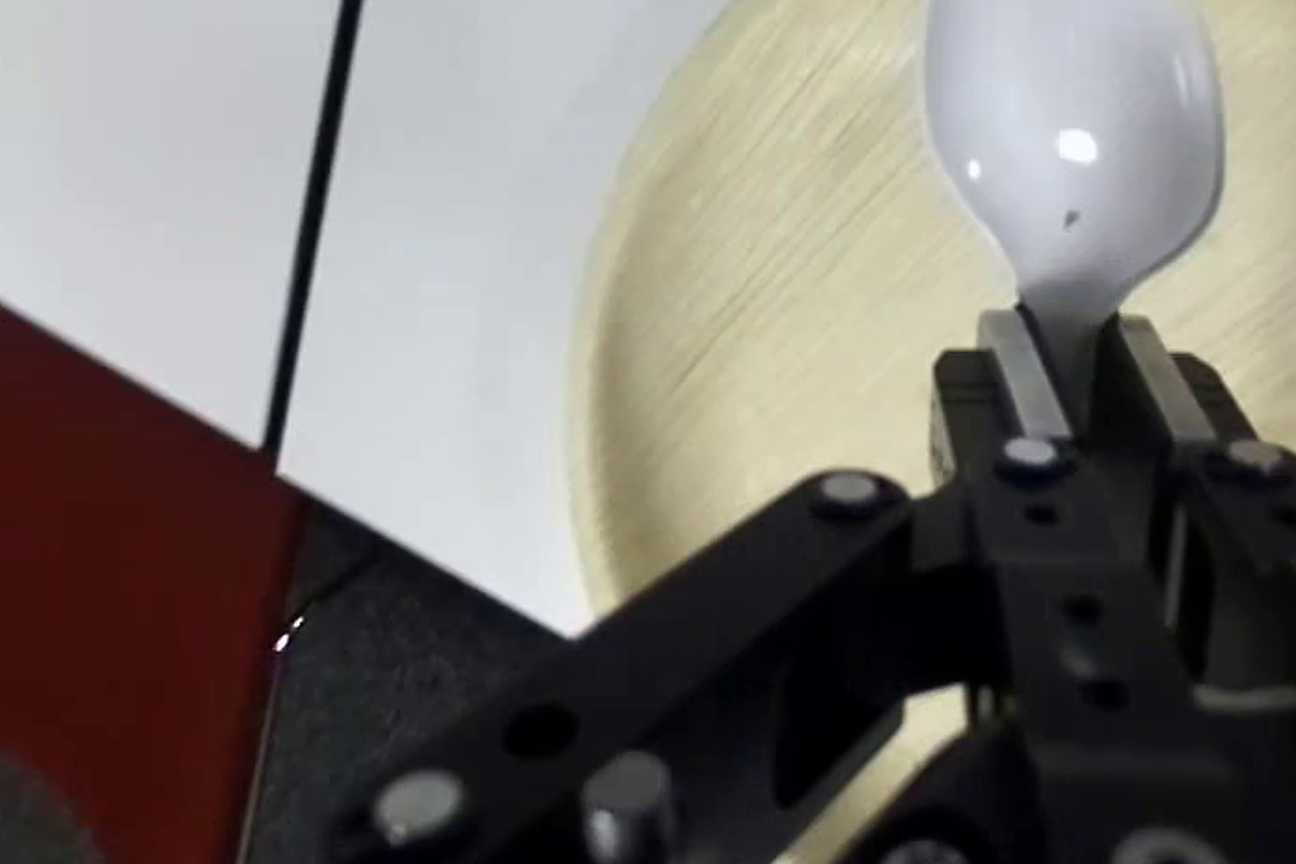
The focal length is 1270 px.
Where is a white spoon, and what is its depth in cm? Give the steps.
Position in the image: (1071, 101)
Edge pixels: (958, 194), (1213, 59)
Apparent size = √((1213 - 958)² + (194 - 59)²) = 289 px
Real size ≈ 3.7 cm
Distance from the camera = focal length × real size / apparent size = 1270 × 3.7 / 289 = 16.3 cm
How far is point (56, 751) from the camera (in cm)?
94.3
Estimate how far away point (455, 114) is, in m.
0.342
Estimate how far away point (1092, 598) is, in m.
0.097
